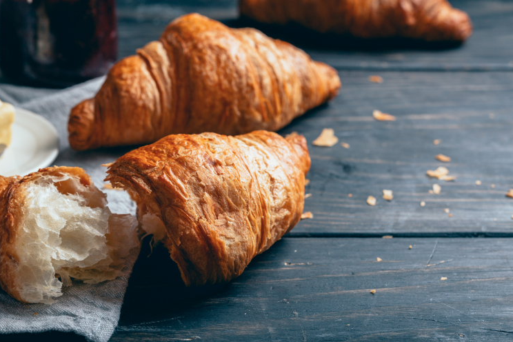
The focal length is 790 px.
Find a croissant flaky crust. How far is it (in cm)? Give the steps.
Location: (200, 86)
Endpoints: (72, 112), (334, 69)
Apparent span = sqrt((334 - 72)^2 + (112 - 69)^2) = 266 px
Actual span: about 14.9 cm
Distance = focal length * actual span / apparent span = 790 * 14.9 / 266 = 44.3 cm
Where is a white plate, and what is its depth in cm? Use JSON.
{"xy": [9, 163], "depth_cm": 41.4}
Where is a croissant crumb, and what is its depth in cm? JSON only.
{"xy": [31, 230], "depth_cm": 32.1}
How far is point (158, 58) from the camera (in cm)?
44.0
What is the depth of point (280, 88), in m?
0.46
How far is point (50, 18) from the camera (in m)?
0.46
